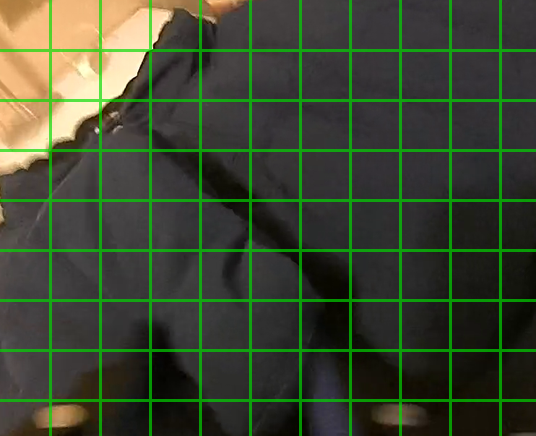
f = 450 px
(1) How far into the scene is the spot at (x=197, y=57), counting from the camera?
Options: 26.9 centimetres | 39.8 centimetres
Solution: 26.9 centimetres
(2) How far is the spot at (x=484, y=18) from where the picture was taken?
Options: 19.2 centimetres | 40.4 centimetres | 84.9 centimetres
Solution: 19.2 centimetres
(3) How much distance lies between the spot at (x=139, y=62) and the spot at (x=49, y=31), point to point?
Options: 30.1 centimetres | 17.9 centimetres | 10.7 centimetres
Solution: 30.1 centimetres
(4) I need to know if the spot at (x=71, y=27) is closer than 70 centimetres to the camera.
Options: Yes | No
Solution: No
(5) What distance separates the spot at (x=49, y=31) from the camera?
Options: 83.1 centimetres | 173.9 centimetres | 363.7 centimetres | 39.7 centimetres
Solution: 83.1 centimetres
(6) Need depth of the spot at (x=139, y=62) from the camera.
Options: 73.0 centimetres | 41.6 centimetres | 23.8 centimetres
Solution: 73.0 centimetres
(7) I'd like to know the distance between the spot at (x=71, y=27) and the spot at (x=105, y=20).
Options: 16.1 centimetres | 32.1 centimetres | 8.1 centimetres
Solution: 8.1 centimetres
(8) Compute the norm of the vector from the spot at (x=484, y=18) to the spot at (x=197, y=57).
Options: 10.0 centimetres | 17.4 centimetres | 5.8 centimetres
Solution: 17.4 centimetres
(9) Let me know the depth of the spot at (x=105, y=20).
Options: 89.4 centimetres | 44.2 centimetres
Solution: 89.4 centimetres
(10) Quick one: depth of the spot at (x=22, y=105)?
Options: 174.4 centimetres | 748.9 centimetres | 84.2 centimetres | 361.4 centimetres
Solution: 84.2 centimetres
